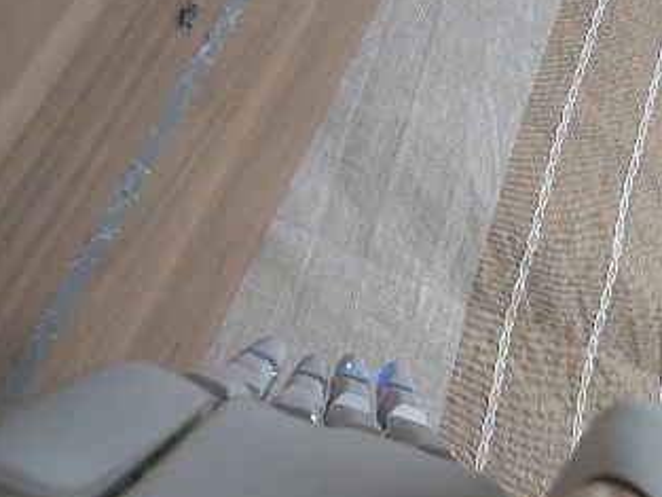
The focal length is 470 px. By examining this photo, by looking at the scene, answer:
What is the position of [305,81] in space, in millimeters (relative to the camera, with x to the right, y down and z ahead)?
(-17, -139, 473)

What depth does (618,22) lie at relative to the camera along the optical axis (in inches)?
24.91

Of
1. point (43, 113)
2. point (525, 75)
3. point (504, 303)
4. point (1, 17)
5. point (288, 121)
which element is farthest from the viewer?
point (525, 75)

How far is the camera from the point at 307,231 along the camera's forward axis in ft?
1.79

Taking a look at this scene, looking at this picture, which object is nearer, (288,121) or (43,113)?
(43,113)

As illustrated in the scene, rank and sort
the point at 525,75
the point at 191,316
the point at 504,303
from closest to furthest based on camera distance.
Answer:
the point at 191,316
the point at 504,303
the point at 525,75

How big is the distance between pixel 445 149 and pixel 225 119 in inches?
12.26

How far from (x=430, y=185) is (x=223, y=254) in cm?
25.4

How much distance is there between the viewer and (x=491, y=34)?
0.62m

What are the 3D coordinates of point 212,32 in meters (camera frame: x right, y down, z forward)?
(-0.058, -0.104, 0.288)

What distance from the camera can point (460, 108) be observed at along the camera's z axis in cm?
59.1

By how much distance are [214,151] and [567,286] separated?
409 millimetres

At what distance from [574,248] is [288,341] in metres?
0.35

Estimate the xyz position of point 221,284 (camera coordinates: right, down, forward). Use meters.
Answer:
(-0.094, 0.033, 0.462)

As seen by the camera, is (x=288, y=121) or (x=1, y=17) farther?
(x=288, y=121)

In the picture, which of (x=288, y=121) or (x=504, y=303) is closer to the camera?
(x=288, y=121)

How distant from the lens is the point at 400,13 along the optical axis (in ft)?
2.06

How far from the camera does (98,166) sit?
0.790ft

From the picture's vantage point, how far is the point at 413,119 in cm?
58.6

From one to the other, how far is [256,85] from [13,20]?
0.665 ft

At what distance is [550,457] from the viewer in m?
0.47

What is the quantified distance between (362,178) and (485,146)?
159 millimetres

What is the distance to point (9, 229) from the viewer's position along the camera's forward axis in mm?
207
